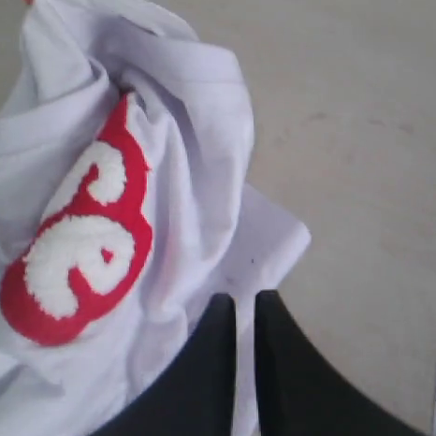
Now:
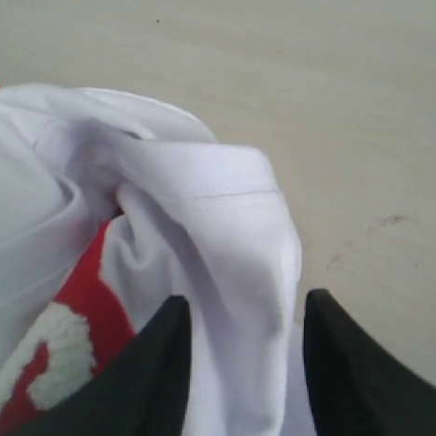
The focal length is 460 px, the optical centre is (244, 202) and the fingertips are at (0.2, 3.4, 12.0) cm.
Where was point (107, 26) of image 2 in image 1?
out of view
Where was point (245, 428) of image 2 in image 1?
[212, 230]
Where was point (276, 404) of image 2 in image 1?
[232, 218]
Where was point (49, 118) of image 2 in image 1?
[80, 11]
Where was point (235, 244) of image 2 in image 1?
[215, 116]
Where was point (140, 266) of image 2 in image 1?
[151, 125]
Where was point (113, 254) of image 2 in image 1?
[134, 114]
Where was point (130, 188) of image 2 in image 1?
[137, 72]
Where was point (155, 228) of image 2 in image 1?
[160, 101]
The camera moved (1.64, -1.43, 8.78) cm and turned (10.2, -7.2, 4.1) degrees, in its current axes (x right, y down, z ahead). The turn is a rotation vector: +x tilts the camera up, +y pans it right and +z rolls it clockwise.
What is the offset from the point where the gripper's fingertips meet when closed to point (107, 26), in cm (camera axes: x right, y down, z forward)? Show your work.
In image 1: out of view, so can't triangulate
Depth by eye ≈ 28.6 cm
Right of the camera = (x - centre x) * depth / focal length = (107 - 244) * 28.6 / 460 = -8.5 cm
Down from the camera = (y - centre y) * depth / focal length = (26 - 202) * 28.6 / 460 = -10.9 cm
From the fingertips = (right, down, depth) - fingertips = (-8.5, -10.9, 28.6) - (0.2, 3.4, 12.0) = (-8.7, -14.3, 16.6) cm
Between the fingers? no
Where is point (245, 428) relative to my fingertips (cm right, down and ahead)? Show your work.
In image 1: (212, 230)
Lens distortion: small
Corrected for the turn = (212, 230) rotated by (-10.2, 7.2, -4.1) degrees = (275, 314)
Shift in y = 314 - 428 = -114 px
Pixels from centre = 314 - 202 = 112 px
Depth = (focal length * move down - pixels from centre * move ahead) / shift = (460 * (-1.43) - 112 * 8.78) / (-114) = (-657.8 - 983.36) / (-114) = -1641.16 / (-114) = 14.4 cm
Right of the camera = (x - centre x) * depth / focal length = (245 - 244) * 14.4 / 460 = 0.0 cm
Down from the camera = (y - centre y) * depth / focal length = (428 - 202) * 14.4 / 460 = 7.1 cm
From the fingertips = (right, down, depth) - fingertips = (0.0, 7.1, 14.4) - (0.2, 3.4, 12.0) = (-0.2, 3.7, 2.4) cm
Between the fingers? no
